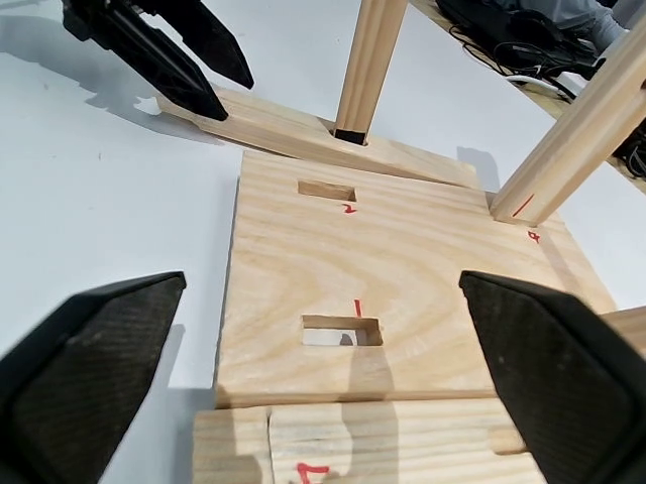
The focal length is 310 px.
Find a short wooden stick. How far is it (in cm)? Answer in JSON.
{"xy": [380, 15], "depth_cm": 18.1}
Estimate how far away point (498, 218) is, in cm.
20.5
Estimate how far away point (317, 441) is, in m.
0.11
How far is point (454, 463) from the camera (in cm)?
11.7
